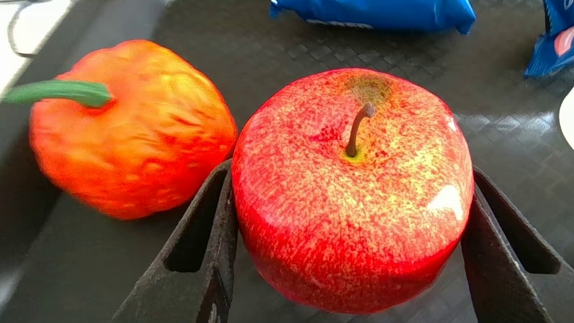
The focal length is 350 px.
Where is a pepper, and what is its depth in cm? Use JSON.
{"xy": [130, 128], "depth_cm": 13.4}
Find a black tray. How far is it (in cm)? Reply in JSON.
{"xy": [82, 285], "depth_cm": 16.8}
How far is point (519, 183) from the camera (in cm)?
16.9
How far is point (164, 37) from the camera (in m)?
0.252
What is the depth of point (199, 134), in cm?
14.6
